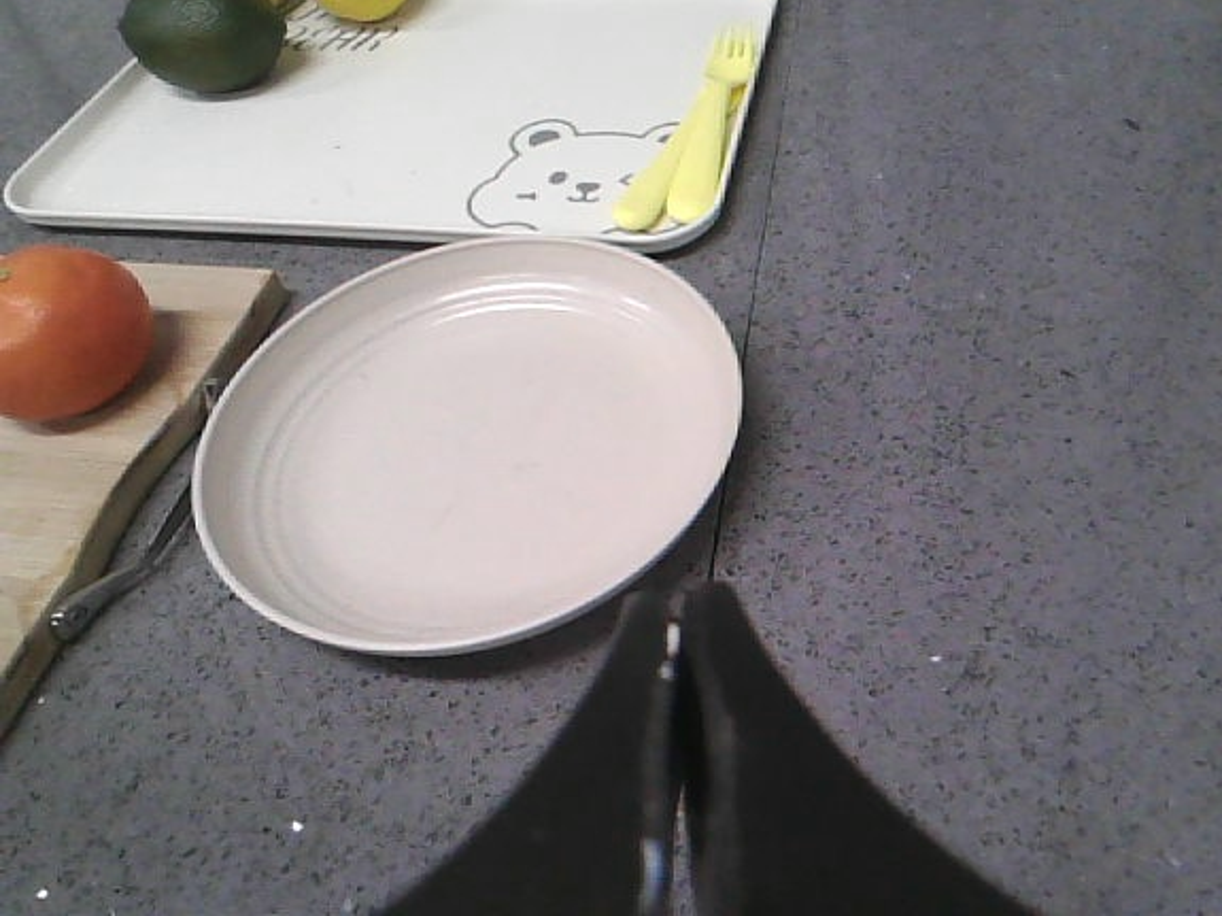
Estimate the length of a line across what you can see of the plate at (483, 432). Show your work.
Physical span ≈ 19.0 cm
Opposite edges: (209, 554), (727, 338)
Span in pixels = √((727 − 209)² + (554 − 338)²) = 561 px
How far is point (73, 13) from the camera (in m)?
0.758
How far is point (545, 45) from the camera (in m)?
0.615
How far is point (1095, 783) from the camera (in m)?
0.282
